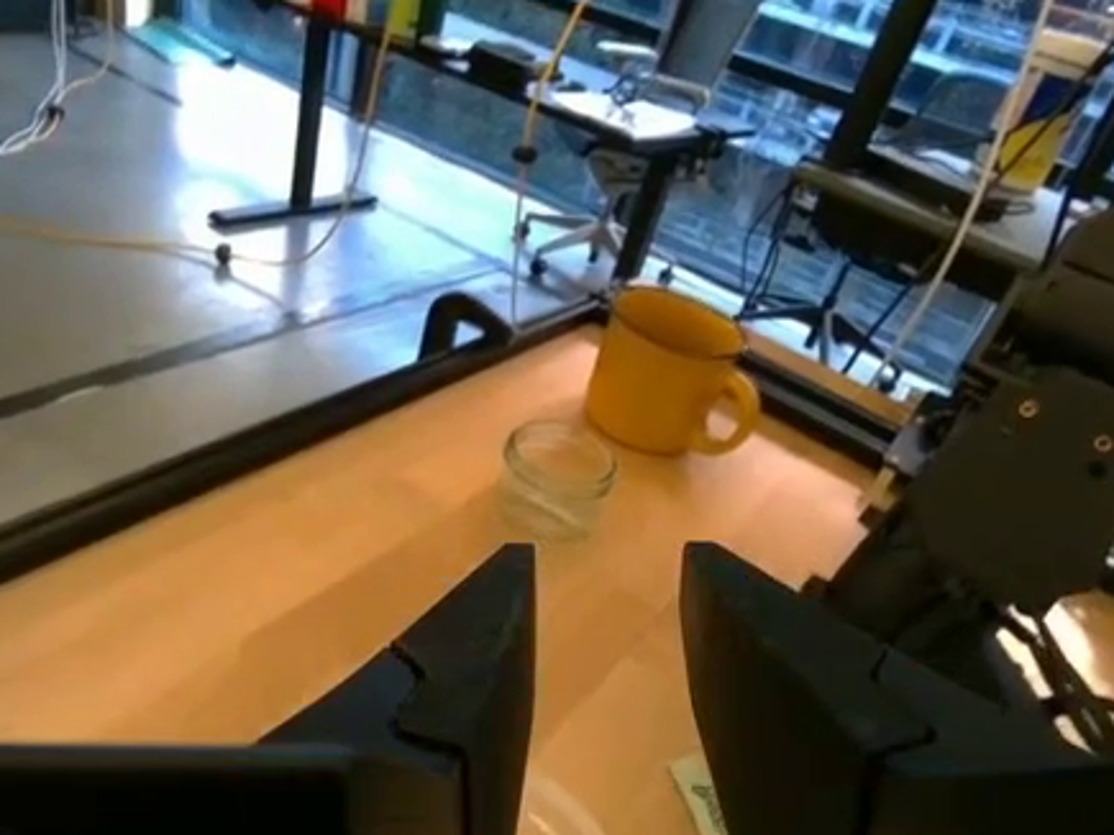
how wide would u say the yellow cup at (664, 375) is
It measures about 12.4 cm.
